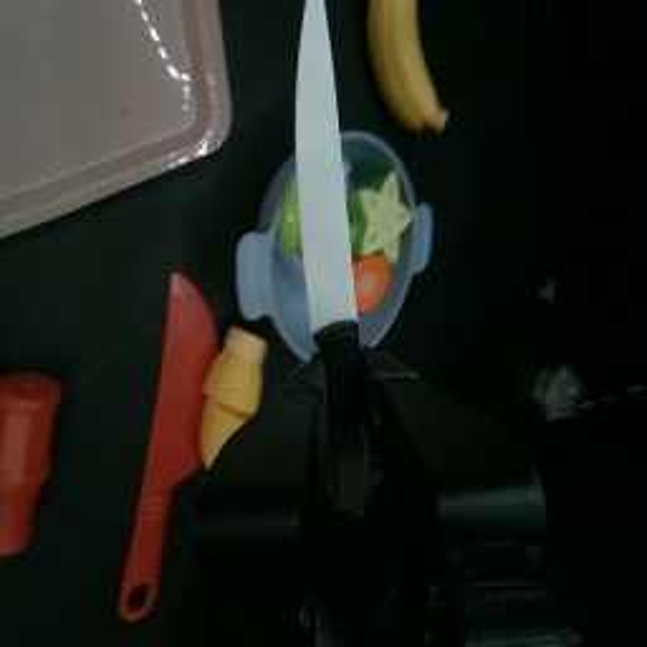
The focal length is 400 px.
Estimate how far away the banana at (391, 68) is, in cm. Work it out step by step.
True size: about 3.4 cm
Edges: (375, 73), (422, 61)
Size in the image = sqrt((422 - 375)^2 + (73 - 61)^2) = 49 px
Depth = focal length * true size / size in the image = 400 * 3.4 / 49 = 27.8 cm
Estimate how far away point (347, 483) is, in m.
0.130
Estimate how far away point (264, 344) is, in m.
0.280
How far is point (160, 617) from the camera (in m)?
0.308
